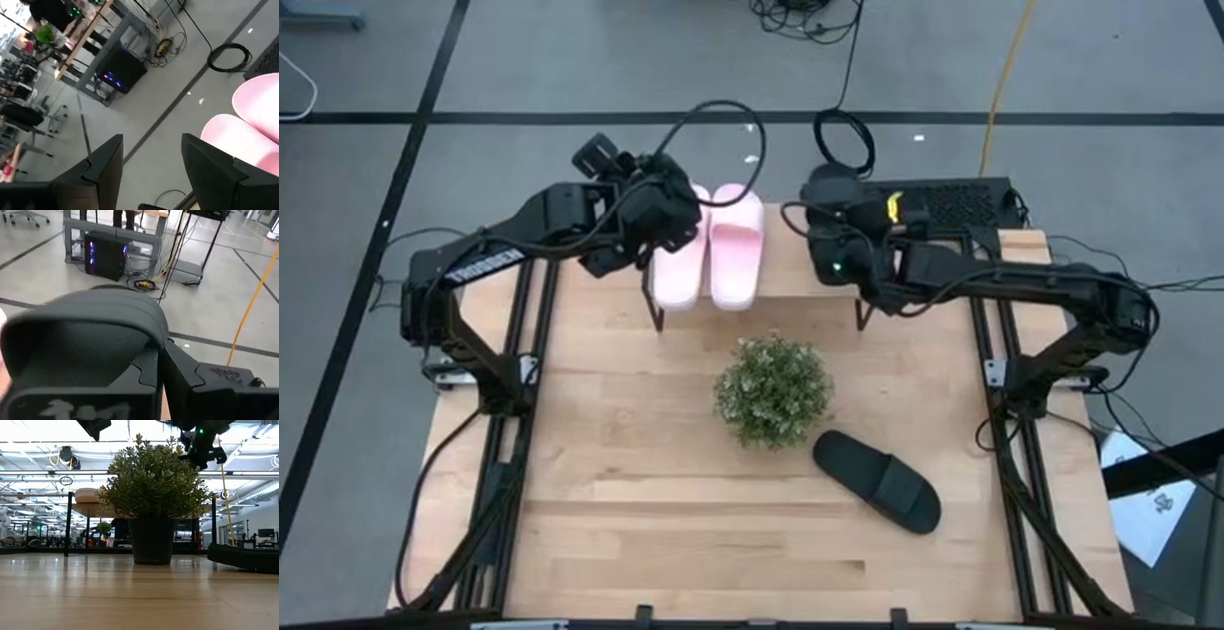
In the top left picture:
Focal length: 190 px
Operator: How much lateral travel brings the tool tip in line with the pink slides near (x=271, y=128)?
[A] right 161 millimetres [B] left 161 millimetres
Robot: A
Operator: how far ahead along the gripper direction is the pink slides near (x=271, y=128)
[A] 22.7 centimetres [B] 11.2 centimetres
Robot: B
